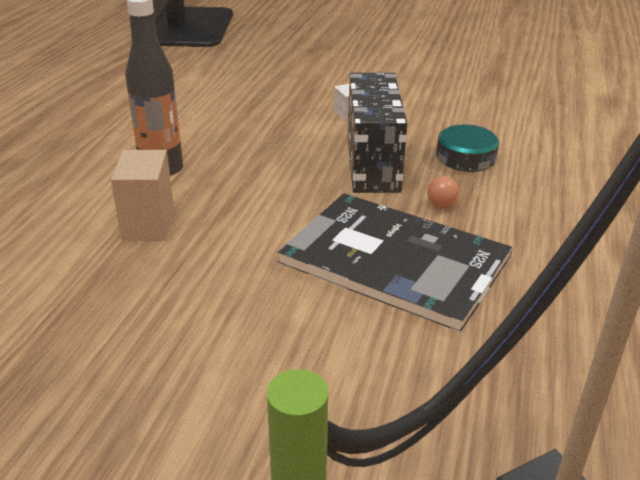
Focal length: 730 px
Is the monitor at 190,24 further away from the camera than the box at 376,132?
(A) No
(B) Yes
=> B
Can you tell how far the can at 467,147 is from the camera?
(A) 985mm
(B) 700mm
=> A
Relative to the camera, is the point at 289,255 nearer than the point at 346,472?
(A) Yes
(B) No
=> B
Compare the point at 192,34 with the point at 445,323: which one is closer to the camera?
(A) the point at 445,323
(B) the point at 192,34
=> A
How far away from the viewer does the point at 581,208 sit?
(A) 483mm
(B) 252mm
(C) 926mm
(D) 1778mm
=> C
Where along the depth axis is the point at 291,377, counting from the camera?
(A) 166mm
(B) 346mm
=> B
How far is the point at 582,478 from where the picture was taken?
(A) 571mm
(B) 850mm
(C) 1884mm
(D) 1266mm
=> A
